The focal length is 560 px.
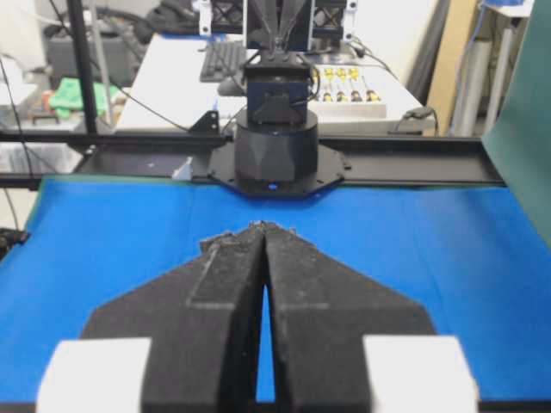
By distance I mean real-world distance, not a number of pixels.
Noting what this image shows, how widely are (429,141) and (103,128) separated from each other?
0.582 meters

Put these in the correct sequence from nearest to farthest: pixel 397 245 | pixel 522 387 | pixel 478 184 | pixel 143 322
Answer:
1. pixel 143 322
2. pixel 522 387
3. pixel 397 245
4. pixel 478 184

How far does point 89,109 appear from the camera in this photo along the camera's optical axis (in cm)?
98.8

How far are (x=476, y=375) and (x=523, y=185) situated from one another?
0.364 metres

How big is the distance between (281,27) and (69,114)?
329.7 centimetres

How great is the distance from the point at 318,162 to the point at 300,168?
2.64 inches

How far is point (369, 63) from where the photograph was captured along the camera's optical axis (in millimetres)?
1450

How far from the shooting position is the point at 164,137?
37.28 inches

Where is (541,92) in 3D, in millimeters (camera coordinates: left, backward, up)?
(-358, -743, 163)

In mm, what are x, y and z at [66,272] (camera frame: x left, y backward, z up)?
(233, -635, -65)

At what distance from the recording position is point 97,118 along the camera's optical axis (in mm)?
1007

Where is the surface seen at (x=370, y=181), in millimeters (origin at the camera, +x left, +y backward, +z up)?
(-148, -841, 49)

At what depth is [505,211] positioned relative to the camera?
0.779 meters

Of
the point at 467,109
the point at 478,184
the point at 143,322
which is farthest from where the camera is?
the point at 467,109

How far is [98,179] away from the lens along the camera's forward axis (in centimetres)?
83.3

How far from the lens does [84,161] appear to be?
89.0cm

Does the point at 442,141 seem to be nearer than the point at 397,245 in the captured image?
No

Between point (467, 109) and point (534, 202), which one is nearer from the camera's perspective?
point (534, 202)

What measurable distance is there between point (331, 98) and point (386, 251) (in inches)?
22.94

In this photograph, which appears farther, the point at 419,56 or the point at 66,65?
the point at 66,65

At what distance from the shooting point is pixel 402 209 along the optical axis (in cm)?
77.7

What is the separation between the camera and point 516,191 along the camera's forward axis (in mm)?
799

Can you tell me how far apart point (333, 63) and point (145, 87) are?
0.476 metres
